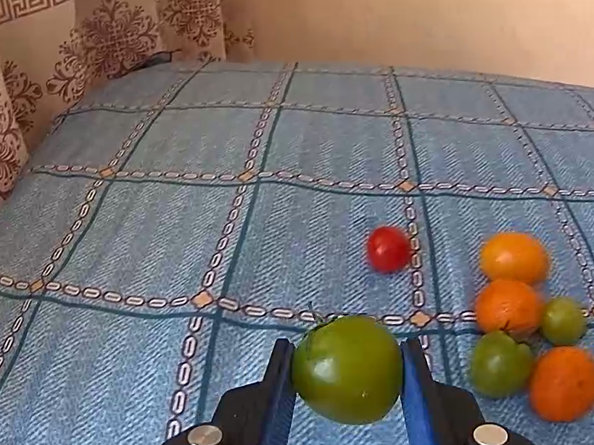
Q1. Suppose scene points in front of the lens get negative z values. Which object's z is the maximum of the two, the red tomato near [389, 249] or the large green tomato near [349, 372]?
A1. The large green tomato

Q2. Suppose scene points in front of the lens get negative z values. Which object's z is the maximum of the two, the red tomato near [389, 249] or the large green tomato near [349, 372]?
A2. The large green tomato

